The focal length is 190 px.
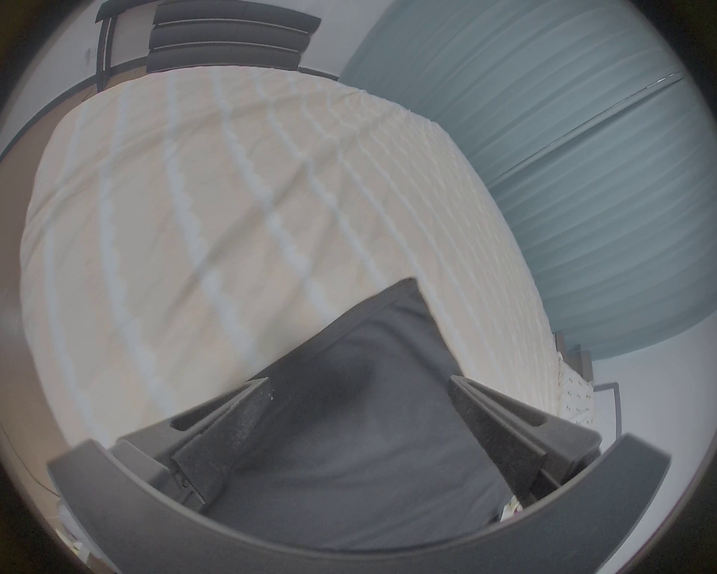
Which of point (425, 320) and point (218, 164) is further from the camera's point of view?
point (425, 320)

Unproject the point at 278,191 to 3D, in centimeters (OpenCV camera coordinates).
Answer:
(-8.4, -10.2, 18.6)

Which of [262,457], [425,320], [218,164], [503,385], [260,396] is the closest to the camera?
[260,396]

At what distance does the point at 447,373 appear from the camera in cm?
22.6

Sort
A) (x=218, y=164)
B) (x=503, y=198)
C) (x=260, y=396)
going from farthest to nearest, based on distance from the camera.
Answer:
(x=503, y=198) > (x=218, y=164) > (x=260, y=396)

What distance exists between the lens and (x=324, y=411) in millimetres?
143

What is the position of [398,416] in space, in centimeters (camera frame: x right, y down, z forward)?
(4.1, 13.2, 17.3)

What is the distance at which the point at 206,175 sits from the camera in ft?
0.487

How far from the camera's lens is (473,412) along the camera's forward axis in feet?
0.218

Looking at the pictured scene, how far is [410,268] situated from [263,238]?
0.614 ft

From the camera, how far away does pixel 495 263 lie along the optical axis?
0.497 m

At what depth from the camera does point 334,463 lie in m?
0.131

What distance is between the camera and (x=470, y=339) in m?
0.296

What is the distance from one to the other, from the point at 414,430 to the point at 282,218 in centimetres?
26.4

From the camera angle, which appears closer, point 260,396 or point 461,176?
point 260,396

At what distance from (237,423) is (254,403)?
1.5 cm

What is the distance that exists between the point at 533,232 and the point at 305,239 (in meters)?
1.482

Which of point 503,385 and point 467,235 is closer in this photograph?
point 503,385

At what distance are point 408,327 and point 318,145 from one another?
0.920ft

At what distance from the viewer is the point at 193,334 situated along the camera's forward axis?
0.114 metres

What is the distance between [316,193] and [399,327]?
180mm

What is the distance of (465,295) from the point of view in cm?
32.6

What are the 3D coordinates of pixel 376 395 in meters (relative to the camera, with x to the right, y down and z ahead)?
(0.018, 0.102, 0.168)
